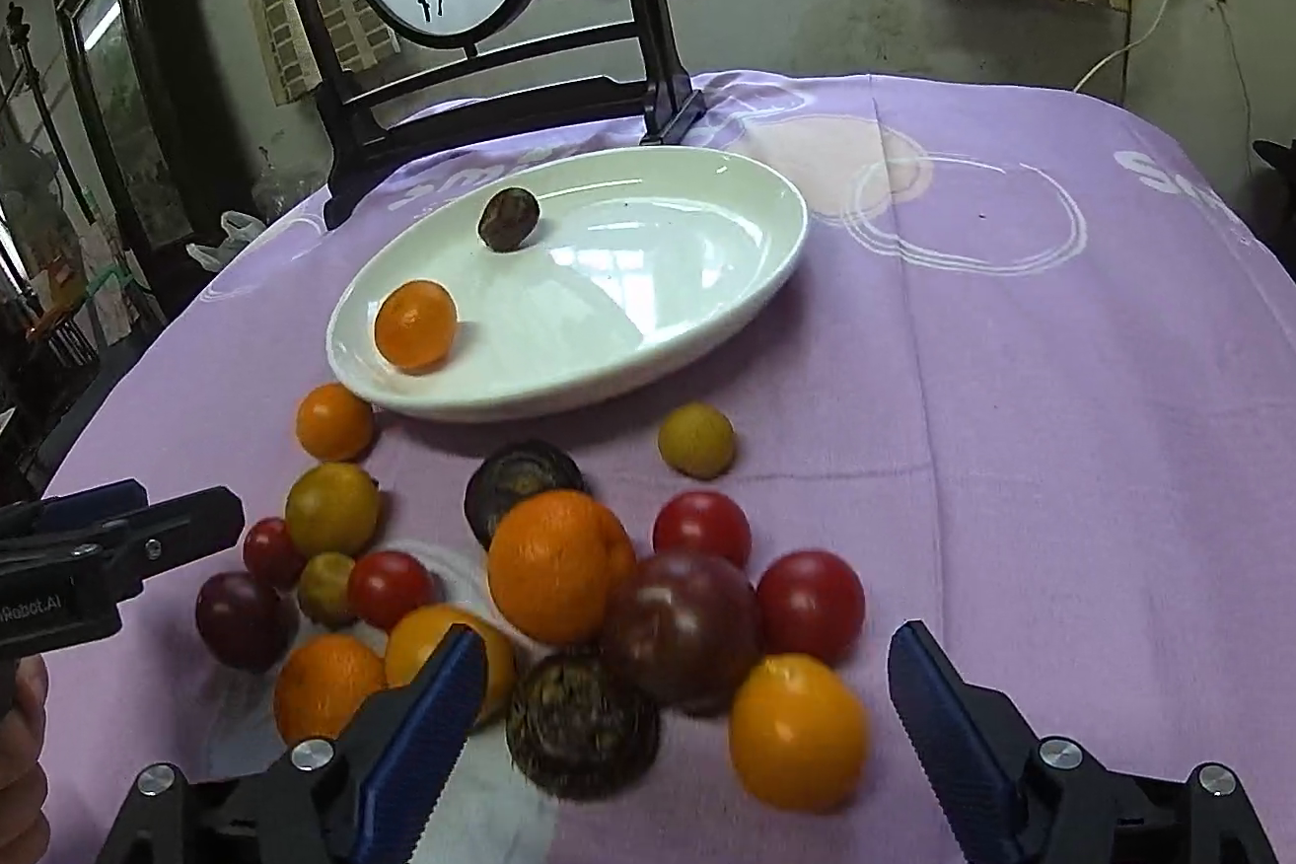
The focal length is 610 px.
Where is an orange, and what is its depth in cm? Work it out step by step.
Location: (557, 552)
Endpoints: (520, 629), (592, 499)
Apparent size = √((592 - 520)² + (629 - 499)²) = 149 px
Actual size ≈ 4.2 cm
Distance from the camera = focal length · actual size / apparent size = 610 · 4.2 / 149 = 17.2 cm
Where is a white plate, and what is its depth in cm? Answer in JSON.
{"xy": [656, 250], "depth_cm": 31.4}
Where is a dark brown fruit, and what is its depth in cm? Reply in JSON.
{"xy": [508, 218], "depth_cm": 33.4}
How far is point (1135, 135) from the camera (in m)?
0.351
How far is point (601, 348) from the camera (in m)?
0.265
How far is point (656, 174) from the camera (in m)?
0.355
